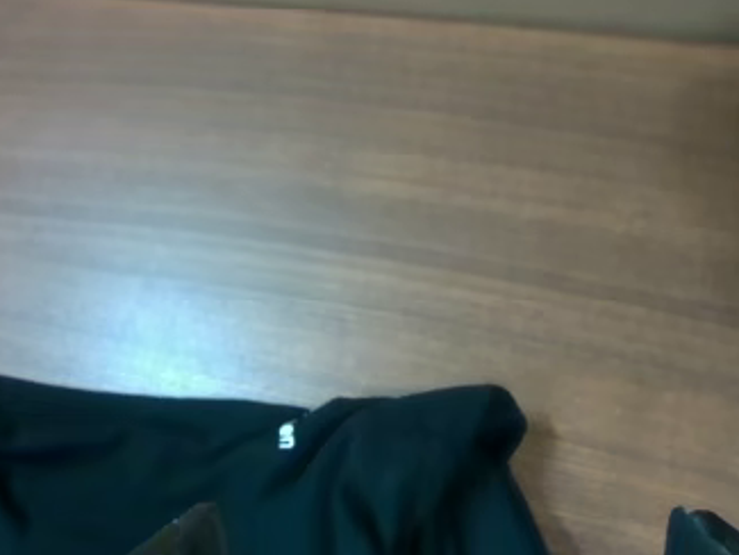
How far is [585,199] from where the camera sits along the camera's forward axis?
519 millimetres

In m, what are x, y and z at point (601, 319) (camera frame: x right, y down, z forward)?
(0.155, 0.028, 0.477)

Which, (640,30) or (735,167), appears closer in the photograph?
(735,167)

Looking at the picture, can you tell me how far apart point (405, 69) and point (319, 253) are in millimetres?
179

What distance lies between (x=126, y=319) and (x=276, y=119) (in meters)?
0.20

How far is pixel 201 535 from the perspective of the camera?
0.286 ft

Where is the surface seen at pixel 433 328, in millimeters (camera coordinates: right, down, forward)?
(45, 35, 507)

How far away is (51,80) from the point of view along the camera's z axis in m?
0.72

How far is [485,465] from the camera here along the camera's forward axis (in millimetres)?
416

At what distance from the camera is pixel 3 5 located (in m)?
0.79

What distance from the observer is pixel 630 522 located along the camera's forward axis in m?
0.42

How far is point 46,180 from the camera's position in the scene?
2.170ft

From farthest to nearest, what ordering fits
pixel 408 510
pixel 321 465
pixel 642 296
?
pixel 642 296
pixel 321 465
pixel 408 510

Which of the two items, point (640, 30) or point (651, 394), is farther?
point (640, 30)

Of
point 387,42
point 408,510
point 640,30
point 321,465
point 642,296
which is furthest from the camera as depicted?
point 387,42

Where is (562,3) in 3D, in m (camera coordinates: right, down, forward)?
(0.154, -0.218, 0.568)

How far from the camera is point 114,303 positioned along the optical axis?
58.5 cm

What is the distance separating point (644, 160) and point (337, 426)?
290mm

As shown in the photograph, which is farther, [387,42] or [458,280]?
[387,42]

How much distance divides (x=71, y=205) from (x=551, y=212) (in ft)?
1.29

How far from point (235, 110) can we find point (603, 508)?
0.43 meters

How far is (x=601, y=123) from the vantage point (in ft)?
1.78
